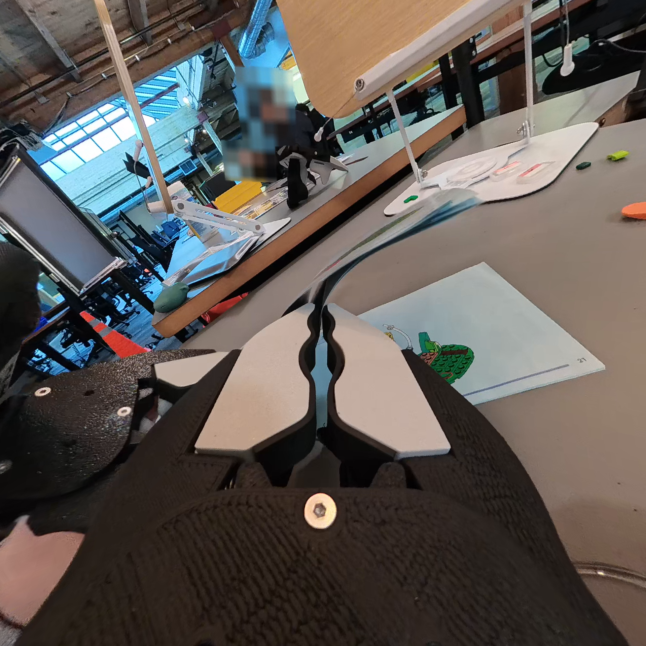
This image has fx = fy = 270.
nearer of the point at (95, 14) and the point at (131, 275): The point at (131, 275)
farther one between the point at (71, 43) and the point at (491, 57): The point at (71, 43)
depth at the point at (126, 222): 2.18 meters
